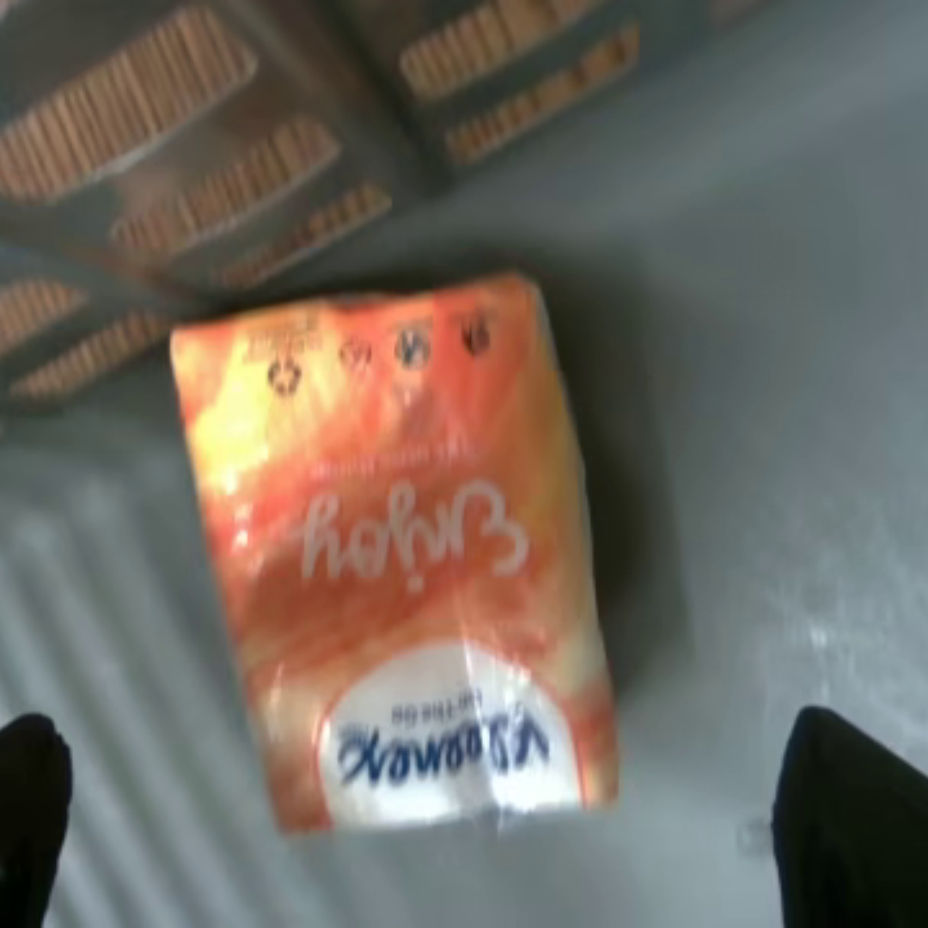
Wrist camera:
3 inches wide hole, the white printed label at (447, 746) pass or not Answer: yes
